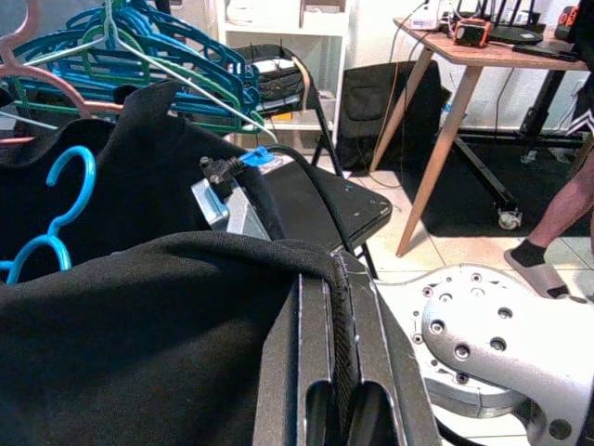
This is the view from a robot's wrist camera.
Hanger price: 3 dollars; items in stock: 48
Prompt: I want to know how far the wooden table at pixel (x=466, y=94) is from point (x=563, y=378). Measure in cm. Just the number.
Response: 130.2

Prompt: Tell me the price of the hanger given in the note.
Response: 3 dollars

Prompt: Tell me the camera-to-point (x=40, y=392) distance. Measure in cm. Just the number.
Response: 11.8

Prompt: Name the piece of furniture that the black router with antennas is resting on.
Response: The wooden table

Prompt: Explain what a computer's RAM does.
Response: RAM temporarily holds the data and programs that the computer is currently using.

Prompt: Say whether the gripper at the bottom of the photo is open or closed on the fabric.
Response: The gripper looks closed, with the dark fabric at its jaws.

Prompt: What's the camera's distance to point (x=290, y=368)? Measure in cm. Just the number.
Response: 6.7

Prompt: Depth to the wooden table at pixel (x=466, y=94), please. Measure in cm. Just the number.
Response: 126.0

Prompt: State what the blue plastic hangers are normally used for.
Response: They are normally used for hanging up clothes.

